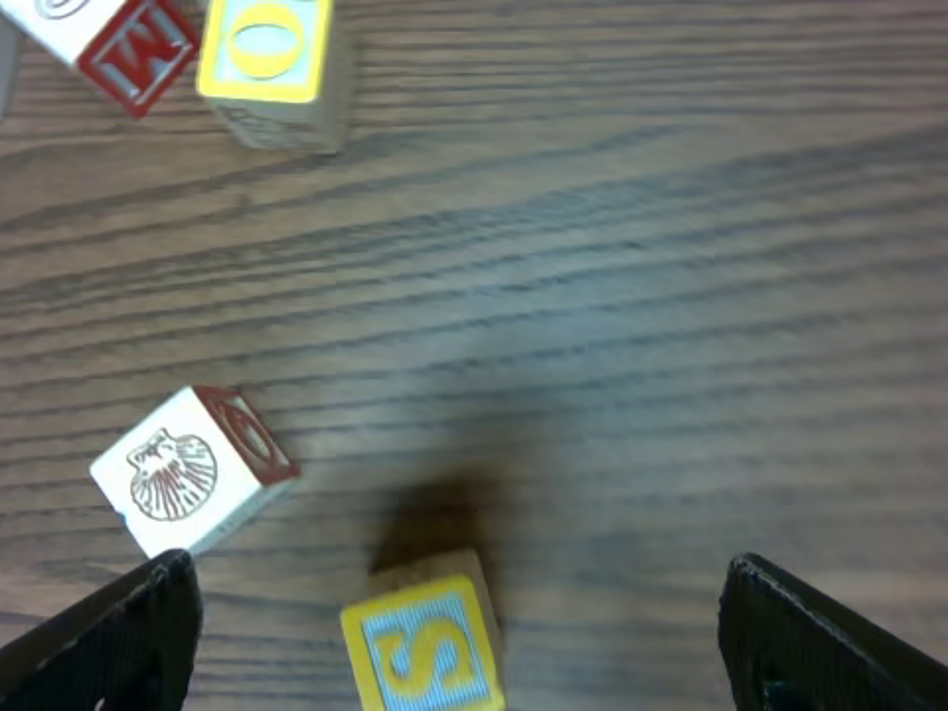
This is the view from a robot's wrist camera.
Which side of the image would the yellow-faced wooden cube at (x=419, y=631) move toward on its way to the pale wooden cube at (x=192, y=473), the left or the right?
left
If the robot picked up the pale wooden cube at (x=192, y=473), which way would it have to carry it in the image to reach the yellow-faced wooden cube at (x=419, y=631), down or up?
down
